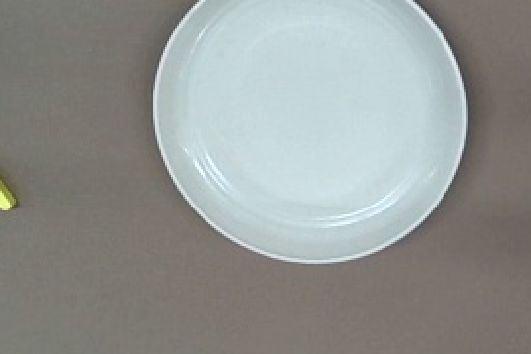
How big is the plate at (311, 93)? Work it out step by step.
Physical span ≈ 20.0 cm
Edge pixels: (199, 0), (420, 222)
Span in pixels = √((420 − 199)² + (222 − 0)²) = 313 px
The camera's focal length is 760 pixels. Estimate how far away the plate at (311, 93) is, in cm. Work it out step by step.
Depth = focal length × physical span / span in pixels = 760 × 20.0 / 313 = 48.6 cm
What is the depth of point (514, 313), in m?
0.545
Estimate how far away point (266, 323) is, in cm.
55.8
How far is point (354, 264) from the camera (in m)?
0.540
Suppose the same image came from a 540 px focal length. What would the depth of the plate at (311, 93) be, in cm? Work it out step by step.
Depth = focal length × physical span / span in pixels = 540 × 20.0 / 313 = 34.5 cm
